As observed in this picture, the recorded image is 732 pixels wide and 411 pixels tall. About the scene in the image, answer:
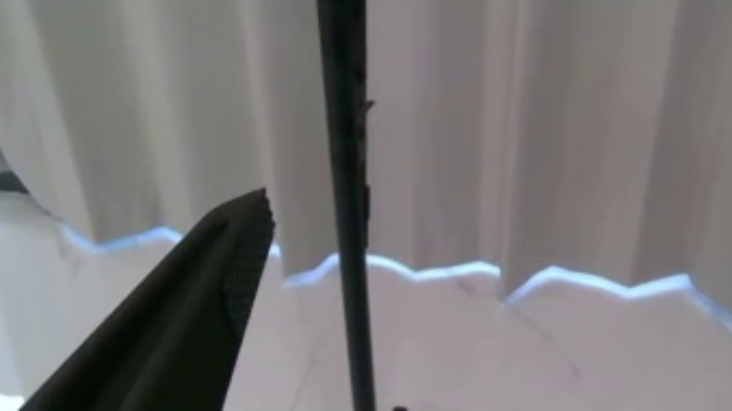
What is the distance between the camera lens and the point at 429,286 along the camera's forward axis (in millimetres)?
1347

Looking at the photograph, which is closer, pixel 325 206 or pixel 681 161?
pixel 681 161

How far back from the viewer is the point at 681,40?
3.462ft

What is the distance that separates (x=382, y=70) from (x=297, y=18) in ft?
0.520

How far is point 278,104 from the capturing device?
124.8cm

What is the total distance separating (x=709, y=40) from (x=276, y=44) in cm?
70.1

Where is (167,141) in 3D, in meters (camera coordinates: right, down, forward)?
(-0.358, -0.118, 1.390)

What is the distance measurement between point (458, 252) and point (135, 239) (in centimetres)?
65.1

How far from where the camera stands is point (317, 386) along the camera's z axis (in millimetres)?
1142

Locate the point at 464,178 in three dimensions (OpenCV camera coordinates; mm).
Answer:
(184, -49, 1274)

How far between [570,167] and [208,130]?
2.166ft

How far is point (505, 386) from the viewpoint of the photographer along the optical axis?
111.6 cm

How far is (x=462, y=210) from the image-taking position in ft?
4.297

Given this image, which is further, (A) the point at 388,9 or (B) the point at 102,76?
(B) the point at 102,76

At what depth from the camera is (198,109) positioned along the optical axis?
1.328 m

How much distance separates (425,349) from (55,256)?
2.492 ft

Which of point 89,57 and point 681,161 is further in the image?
point 89,57

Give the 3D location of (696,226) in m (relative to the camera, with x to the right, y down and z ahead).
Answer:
(0.615, 0.037, 1.227)

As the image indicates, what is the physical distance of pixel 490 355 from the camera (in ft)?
3.858

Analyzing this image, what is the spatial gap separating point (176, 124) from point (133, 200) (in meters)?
0.215

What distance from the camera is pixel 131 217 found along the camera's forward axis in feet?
4.879
